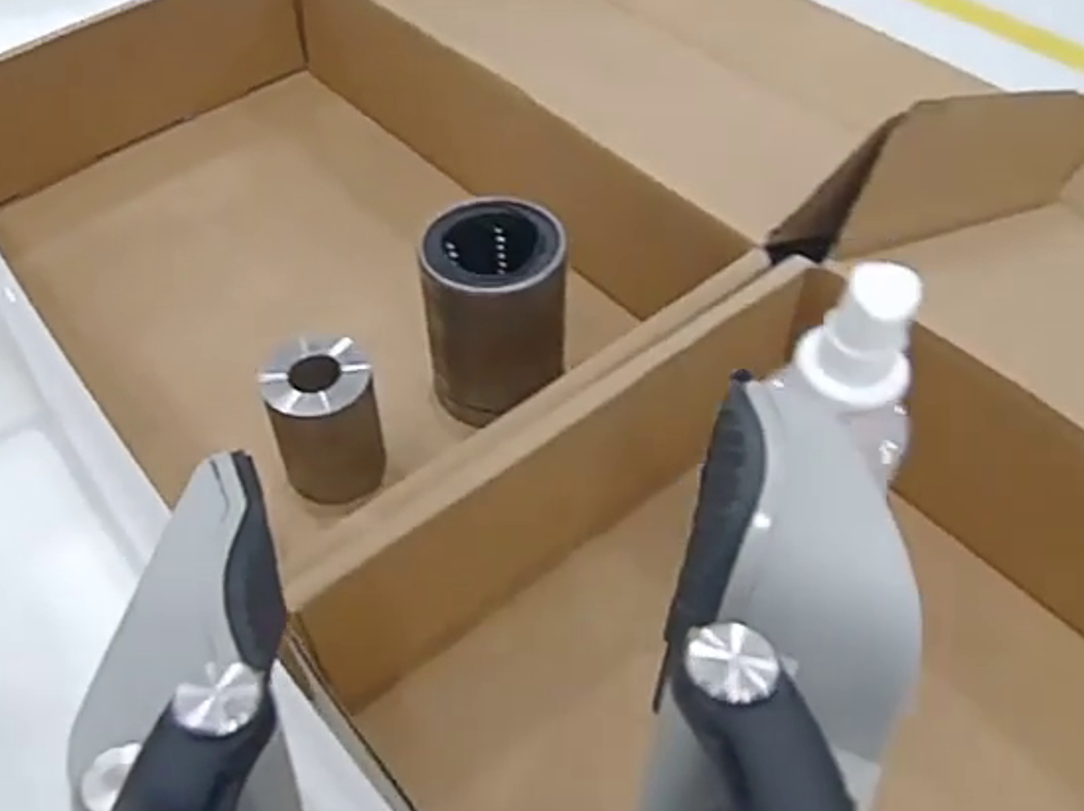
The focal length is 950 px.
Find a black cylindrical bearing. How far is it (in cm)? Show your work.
Location: (472, 310)
Endpoints: (427, 310), (563, 310)
Apparent size = 563 − 427 = 136 px
True size ≈ 4.7 cm
Depth = focal length × true size ÷ apparent size = 950 × 4.7 ÷ 136 = 32.8 cm
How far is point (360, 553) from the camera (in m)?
0.256
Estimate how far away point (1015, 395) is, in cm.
28.1
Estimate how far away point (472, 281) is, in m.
0.313
